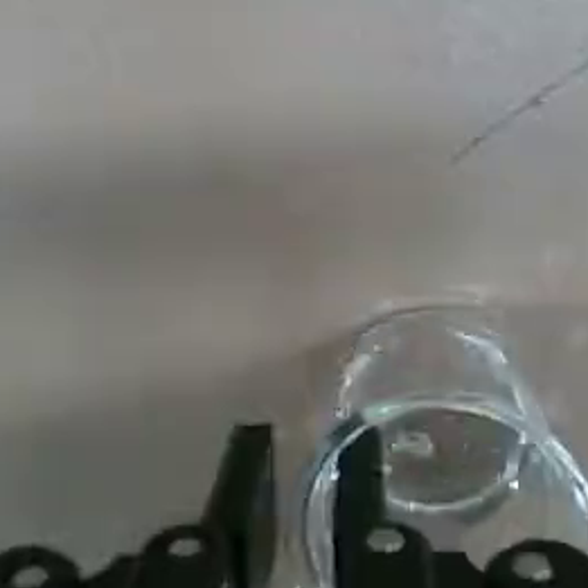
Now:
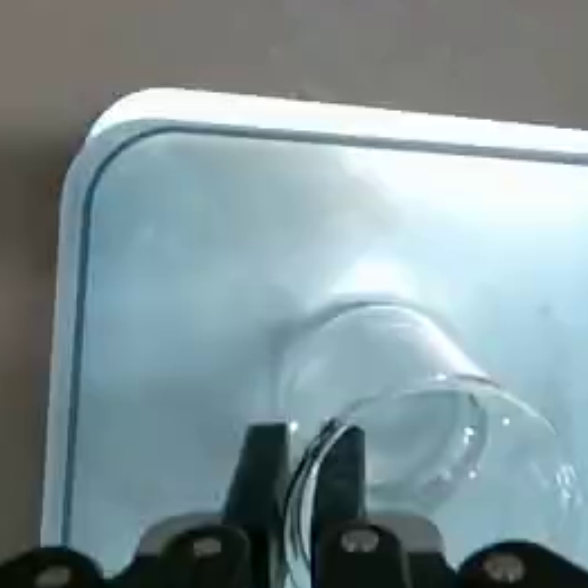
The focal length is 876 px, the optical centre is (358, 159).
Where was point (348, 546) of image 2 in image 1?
on the gripper
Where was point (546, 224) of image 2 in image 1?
out of view
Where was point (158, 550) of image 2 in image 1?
on the gripper
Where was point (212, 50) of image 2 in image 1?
out of view
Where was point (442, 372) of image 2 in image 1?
moved
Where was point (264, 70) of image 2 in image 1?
out of view
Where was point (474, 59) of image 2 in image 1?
out of view
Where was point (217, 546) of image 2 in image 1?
on the gripper
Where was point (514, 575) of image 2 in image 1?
on the gripper
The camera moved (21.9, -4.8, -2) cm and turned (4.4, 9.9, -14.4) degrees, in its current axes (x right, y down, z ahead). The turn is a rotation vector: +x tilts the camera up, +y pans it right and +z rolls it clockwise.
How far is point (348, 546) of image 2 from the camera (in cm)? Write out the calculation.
Match in image 1: it moves with the camera, so can't triangulate
Estimated depth ≈ 10.8 cm
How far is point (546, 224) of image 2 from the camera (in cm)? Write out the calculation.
Match in image 1: out of view, so can't triangulate
Estimated depth ≈ 20.6 cm
